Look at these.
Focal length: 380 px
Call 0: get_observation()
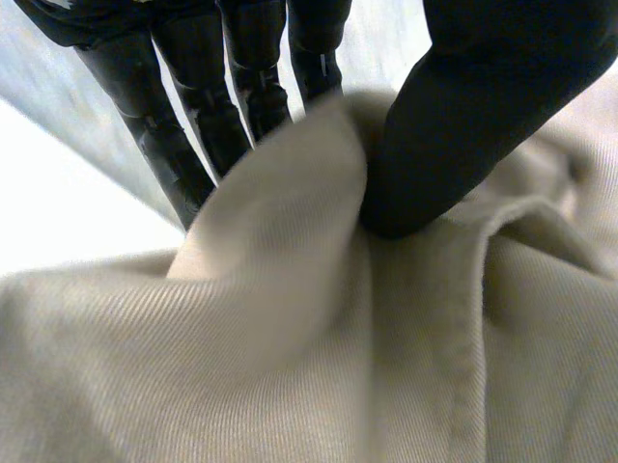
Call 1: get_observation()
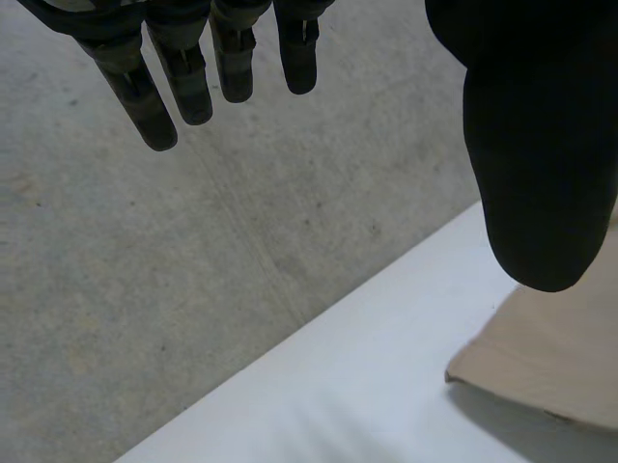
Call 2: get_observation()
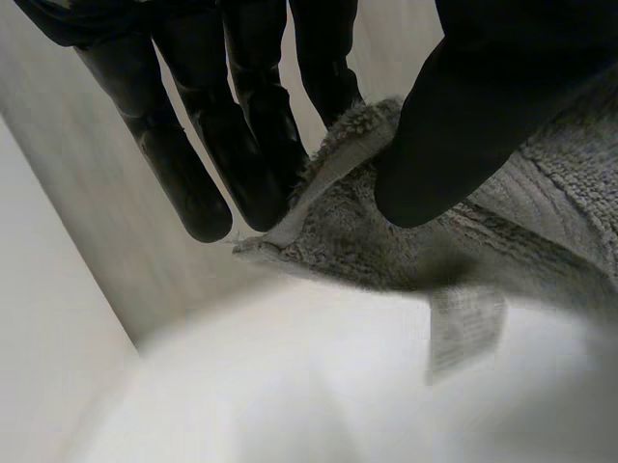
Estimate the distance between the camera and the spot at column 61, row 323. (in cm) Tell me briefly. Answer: Around 50.6cm.
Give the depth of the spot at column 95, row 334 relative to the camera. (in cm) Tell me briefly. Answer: Roughly 56.2cm from the viewpoint.
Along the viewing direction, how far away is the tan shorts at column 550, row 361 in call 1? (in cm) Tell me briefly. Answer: 27.6cm or so.
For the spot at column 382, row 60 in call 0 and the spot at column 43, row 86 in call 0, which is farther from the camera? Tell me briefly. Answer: The spot at column 382, row 60 in call 0 is further.
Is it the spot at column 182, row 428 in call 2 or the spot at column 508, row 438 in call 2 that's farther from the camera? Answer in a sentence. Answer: The farther one is the spot at column 182, row 428 in call 2.
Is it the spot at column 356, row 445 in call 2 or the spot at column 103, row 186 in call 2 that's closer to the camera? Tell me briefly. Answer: The spot at column 356, row 445 in call 2 sits closer.
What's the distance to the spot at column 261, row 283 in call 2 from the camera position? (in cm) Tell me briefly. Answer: About 70.0cm.
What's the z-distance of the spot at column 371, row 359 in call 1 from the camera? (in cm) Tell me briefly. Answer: 41.9cm from the camera.
